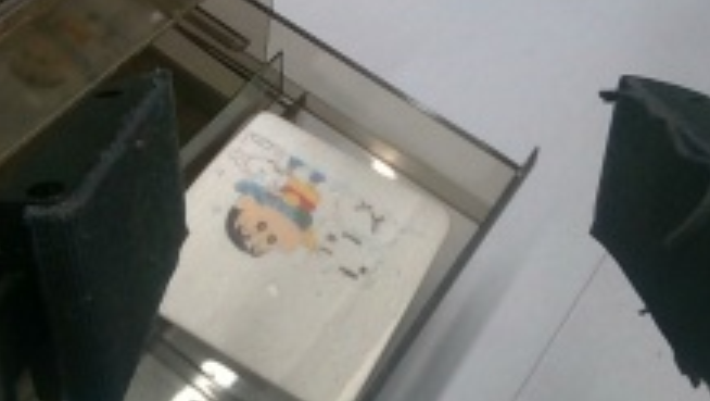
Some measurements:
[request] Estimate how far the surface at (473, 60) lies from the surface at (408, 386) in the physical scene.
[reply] Close to 0.120 metres.
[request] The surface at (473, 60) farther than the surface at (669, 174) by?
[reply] Looks like 0.163 metres.
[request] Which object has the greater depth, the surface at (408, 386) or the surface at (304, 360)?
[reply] That's the surface at (408, 386).
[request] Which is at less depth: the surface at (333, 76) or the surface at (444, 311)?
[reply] The surface at (333, 76) is in front.
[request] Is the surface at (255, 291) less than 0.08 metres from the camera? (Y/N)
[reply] N
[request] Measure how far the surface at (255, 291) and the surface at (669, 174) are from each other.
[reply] 0.091 metres
